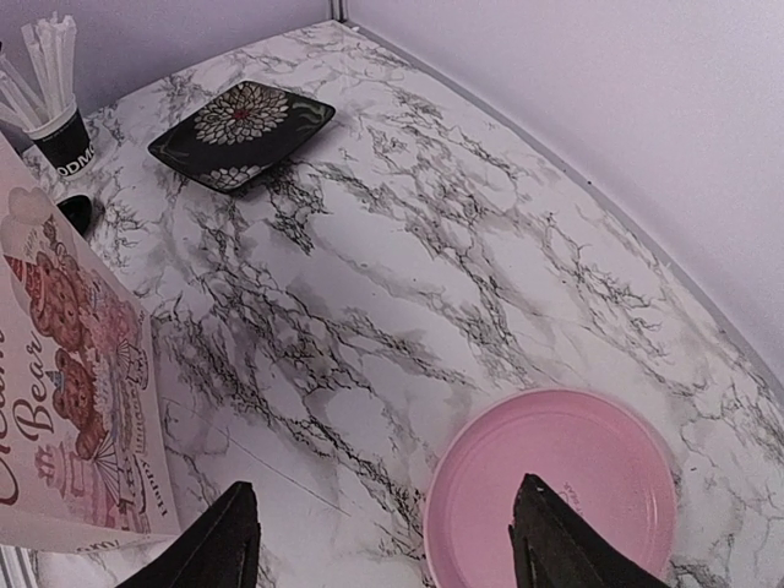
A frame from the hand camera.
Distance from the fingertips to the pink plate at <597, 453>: 268 mm.
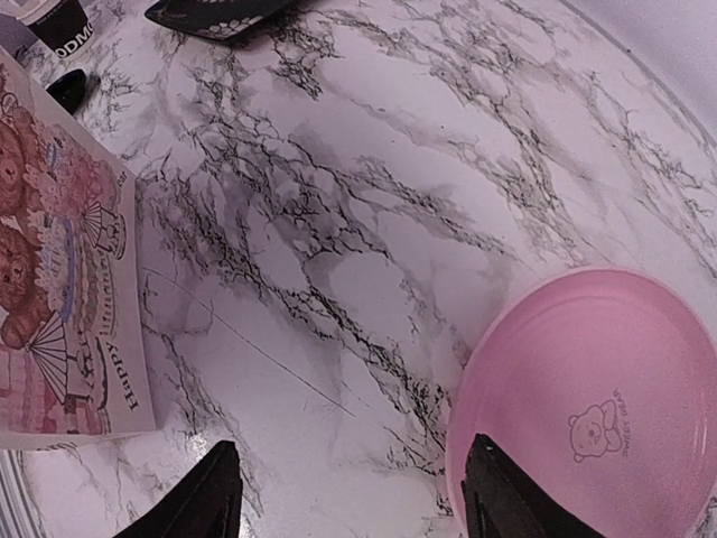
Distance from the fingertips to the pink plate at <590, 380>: 180 mm.
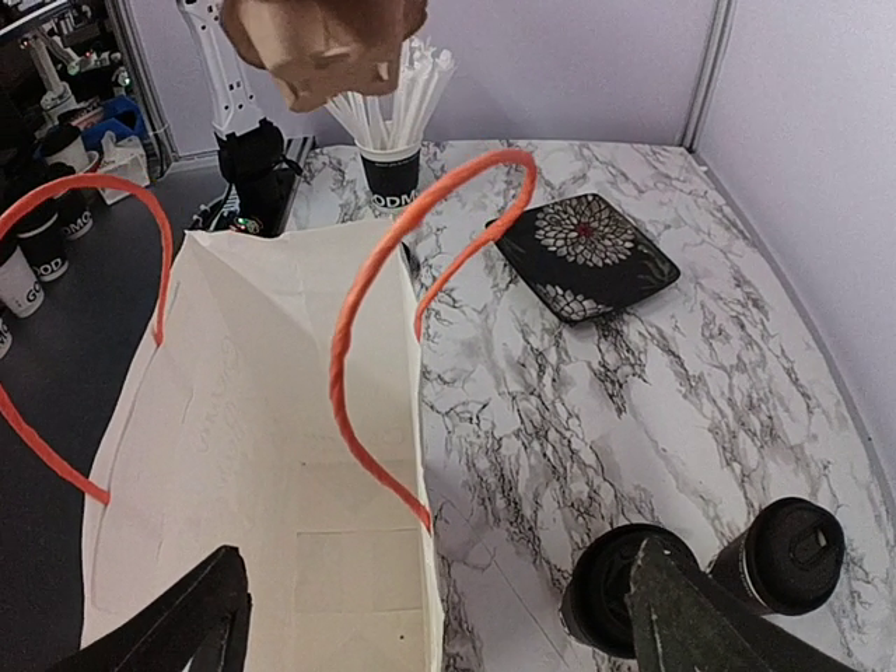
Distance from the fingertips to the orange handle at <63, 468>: 128 mm.
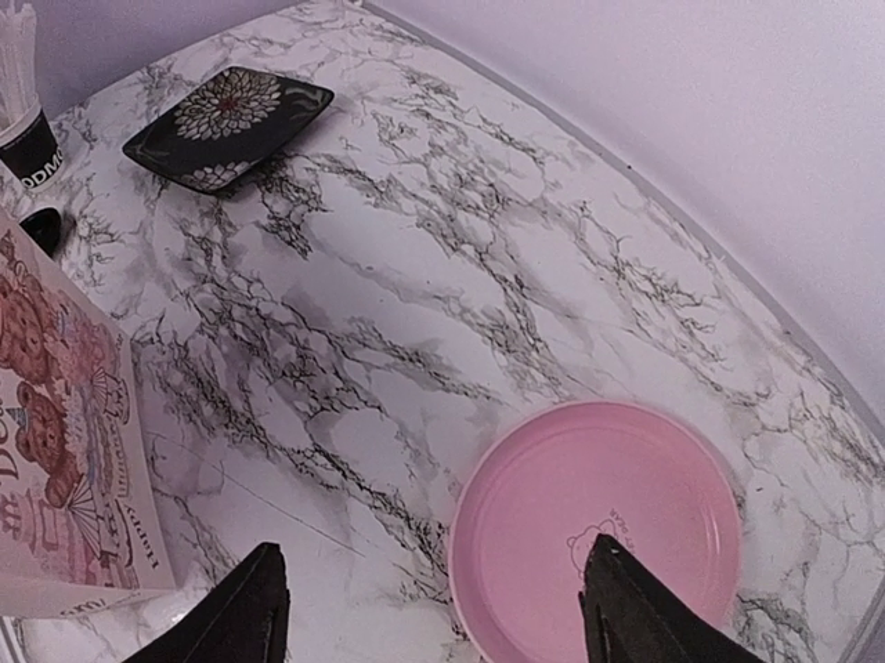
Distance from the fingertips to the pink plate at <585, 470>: 234 mm.
